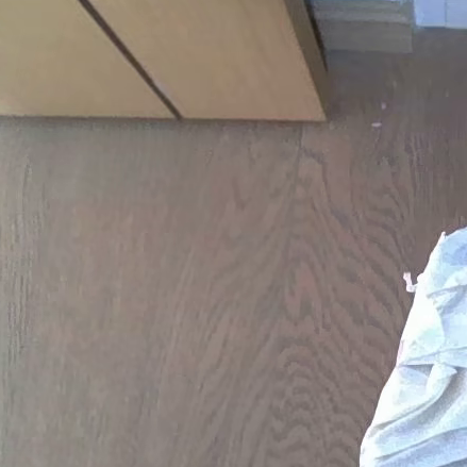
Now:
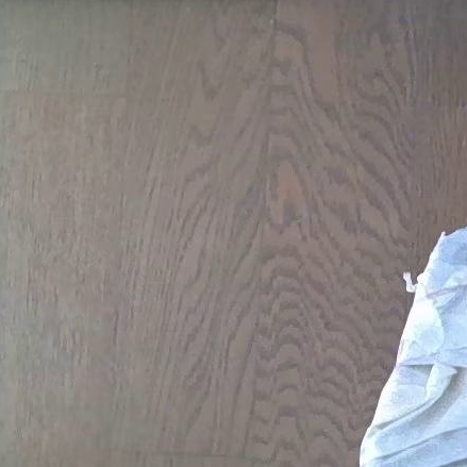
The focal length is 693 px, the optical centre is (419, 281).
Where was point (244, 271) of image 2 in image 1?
[261, 358]
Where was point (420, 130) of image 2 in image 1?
[422, 237]
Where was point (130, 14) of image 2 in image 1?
[177, 139]
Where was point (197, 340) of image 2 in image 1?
[214, 422]
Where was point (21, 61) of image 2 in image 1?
[81, 176]
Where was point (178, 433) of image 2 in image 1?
out of view
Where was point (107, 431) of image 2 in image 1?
out of view
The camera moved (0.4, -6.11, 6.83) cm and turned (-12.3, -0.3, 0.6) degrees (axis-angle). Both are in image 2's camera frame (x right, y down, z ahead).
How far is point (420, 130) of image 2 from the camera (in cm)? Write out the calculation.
Match in image 1: (422, 237)
Lens distortion: small
Corrected for the turn = (422, 237) rotated by (12.3, 0.3, -0.6) degrees = (425, 83)
Parallax in y = 83 − 130 = -47 px
Pixels from centre = 83 − 281 = -198 px
Depth = (focal length × move down − pixels from centre × move ahead) / parallax = (693 × (-6.11) − (-198) × 6.83) / (-47) = (-4234.23 − (-1352.34)) / (-47) = -2881.89 / (-47) = 61.3 cm
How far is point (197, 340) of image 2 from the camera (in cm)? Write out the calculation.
Match in image 1: (214, 422)
Lens distortion: small
Corrected for the turn = (214, 422) rotated by (12.3, 0.3, -0.6) degrees = (223, 273)
Parallax in y = 273 − 340 = -67 px
Pixels from centre = 273 − 281 = -8 px
Depth = (focal length × move down − pixels from centre × move ahead) / parallax = (693 × (-6.11) − (-8) × 6.83) / (-67) = (-4234.23 − (-54.64)) / (-67) = -4179.59 / (-67) = 62.4 cm
